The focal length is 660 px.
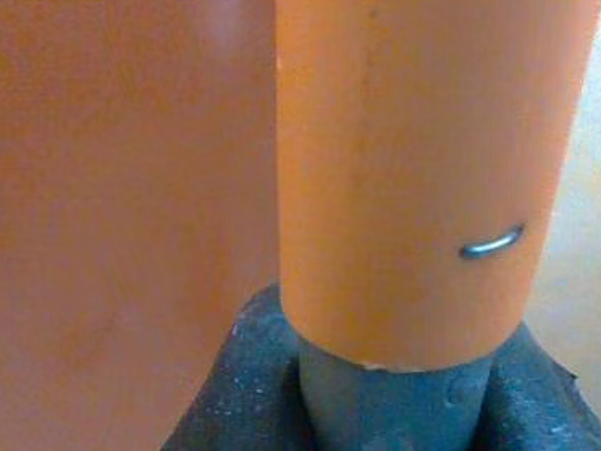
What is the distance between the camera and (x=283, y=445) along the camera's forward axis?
0.209 ft

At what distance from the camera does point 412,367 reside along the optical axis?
0.060m

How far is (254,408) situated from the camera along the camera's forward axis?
6.6cm

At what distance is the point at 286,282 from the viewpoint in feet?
0.208

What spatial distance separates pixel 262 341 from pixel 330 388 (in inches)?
0.49

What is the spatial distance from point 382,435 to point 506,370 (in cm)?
1.6

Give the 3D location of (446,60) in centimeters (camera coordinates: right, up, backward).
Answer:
(1.2, 1.4, -5.7)

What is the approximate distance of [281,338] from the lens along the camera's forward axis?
75 millimetres

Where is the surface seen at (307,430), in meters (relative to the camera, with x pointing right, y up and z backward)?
(0.001, -0.022, -0.069)

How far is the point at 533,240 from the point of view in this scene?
59 mm

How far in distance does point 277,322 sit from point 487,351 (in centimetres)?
2.6

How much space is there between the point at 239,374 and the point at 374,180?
0.027 m

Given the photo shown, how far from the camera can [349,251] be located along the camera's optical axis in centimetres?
5.7

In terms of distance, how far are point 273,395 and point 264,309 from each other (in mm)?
14

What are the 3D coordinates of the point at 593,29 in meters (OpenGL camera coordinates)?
(0.027, 0.018, -0.061)

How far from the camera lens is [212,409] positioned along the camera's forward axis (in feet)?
0.220

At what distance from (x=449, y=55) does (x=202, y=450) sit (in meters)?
0.043

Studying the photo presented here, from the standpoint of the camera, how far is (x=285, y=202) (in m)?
0.060
